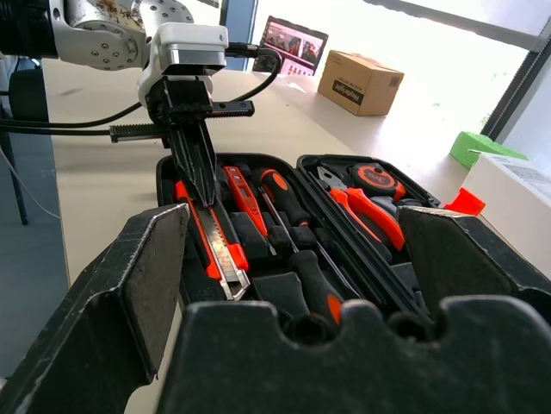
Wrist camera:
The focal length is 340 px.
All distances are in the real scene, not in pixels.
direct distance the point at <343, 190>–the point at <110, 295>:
32.0 centimeters
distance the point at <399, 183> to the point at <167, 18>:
30.6 centimeters
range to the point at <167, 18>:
27.3 centimeters
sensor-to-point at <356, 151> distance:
52.1 centimeters
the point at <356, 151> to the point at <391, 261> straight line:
26.7 centimeters
